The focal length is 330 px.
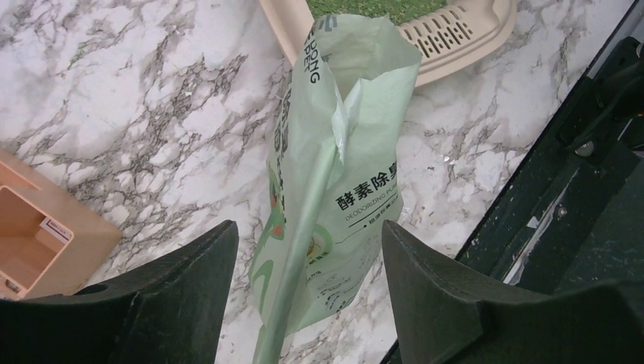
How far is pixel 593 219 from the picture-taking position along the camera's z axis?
0.440 meters

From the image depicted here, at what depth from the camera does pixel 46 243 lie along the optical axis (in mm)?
380

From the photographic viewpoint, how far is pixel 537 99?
46.0 cm

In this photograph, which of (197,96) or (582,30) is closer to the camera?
(197,96)

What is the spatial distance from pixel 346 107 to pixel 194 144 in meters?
0.283

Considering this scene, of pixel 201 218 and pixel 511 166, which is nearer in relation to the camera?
pixel 201 218

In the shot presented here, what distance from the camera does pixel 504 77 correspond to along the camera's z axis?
0.460m

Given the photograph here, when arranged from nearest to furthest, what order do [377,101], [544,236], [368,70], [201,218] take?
[377,101] < [368,70] < [201,218] < [544,236]

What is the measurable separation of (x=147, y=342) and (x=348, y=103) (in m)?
0.156

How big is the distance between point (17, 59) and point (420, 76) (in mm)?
495

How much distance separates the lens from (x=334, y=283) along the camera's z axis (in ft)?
0.892

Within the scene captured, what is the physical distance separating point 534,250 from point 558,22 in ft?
1.107

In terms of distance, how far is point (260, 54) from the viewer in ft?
1.429

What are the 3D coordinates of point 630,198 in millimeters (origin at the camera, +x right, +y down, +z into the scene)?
(421, 17, 448)

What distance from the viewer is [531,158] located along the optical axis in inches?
17.64

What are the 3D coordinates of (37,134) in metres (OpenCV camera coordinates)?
(-0.353, -0.063, 0.399)

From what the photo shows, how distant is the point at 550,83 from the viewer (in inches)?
18.30

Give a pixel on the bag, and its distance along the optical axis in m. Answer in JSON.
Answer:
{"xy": [343, 152], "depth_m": 0.184}
